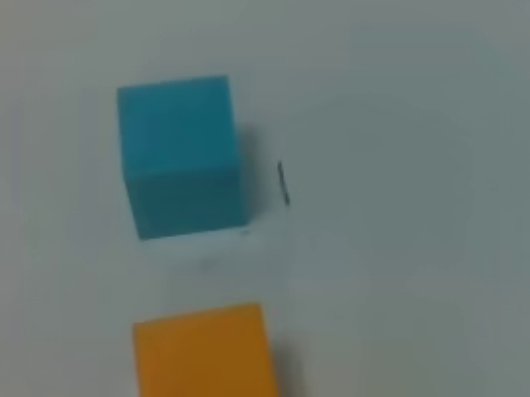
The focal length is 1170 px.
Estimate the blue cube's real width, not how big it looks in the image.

3.9 centimetres

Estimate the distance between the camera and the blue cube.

41.1 centimetres

